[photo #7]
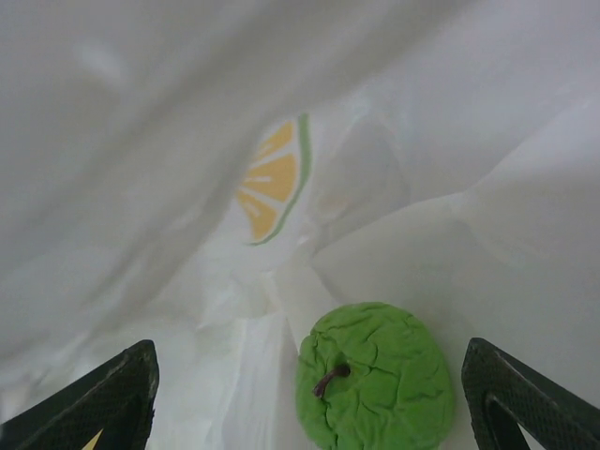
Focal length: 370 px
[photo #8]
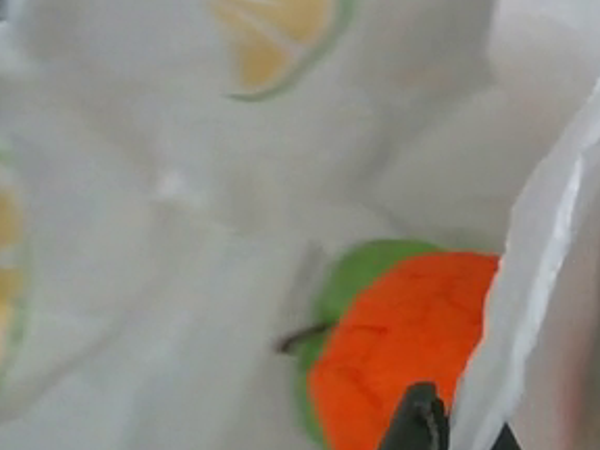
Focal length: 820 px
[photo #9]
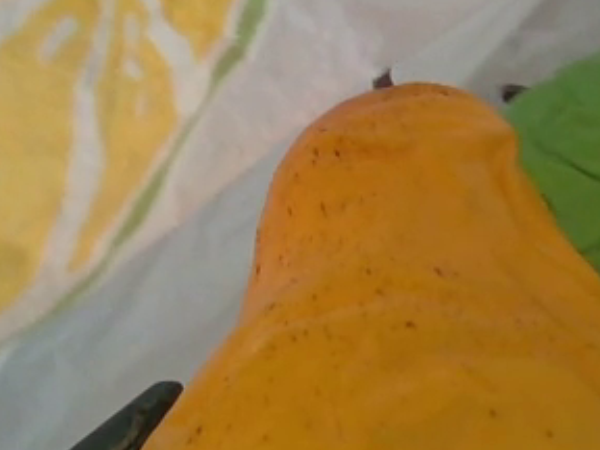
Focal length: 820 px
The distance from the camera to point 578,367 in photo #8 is twenty-four centimetres.
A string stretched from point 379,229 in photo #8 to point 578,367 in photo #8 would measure eight centimetres.
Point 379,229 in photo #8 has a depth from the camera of twenty-nine centimetres.
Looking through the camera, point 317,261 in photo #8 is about thirty-one centimetres away.
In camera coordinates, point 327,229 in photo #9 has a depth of ten centimetres.
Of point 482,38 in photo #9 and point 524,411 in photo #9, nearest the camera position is point 524,411 in photo #9.
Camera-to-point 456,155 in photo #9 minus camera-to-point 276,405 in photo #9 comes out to three centimetres.
